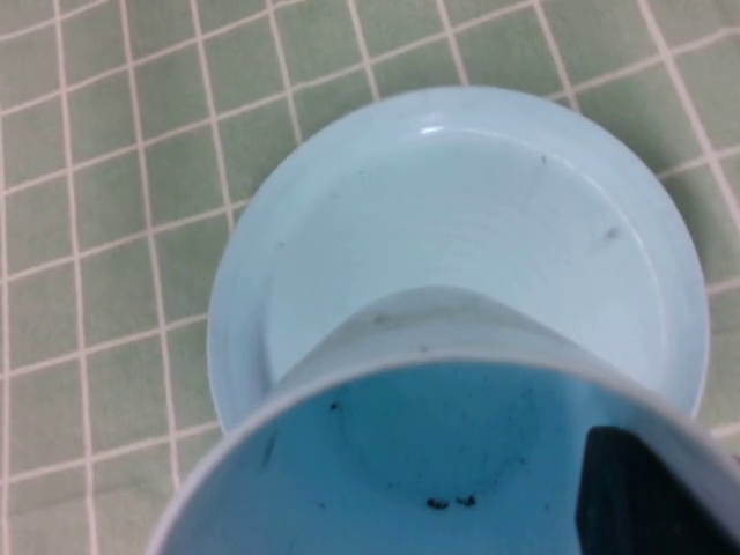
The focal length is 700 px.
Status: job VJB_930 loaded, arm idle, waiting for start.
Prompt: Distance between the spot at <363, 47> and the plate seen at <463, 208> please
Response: Approximately 99 mm

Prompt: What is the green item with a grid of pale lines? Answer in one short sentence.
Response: It is a checked cloth.

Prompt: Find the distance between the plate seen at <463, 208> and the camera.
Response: Approximately 292 mm

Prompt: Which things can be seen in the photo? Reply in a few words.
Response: A plate, a cup, a checked cloth and a dark gripper part

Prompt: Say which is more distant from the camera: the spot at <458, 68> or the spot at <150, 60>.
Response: The spot at <150, 60>

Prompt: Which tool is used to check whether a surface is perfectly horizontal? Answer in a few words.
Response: A spirit level

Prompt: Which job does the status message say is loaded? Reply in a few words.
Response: VJB_930

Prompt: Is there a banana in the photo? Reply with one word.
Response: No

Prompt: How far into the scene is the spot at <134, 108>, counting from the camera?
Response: Approximately 357 mm

